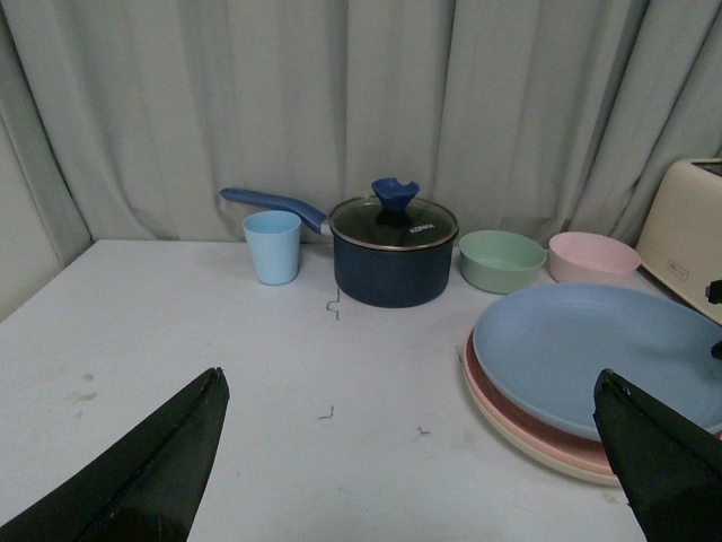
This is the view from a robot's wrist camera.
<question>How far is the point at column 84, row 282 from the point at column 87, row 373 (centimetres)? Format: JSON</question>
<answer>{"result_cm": 19.3}</answer>
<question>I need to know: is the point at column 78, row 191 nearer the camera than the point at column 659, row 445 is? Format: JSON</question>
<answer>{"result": false}</answer>
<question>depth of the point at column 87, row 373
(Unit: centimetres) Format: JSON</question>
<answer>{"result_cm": 46.8}</answer>
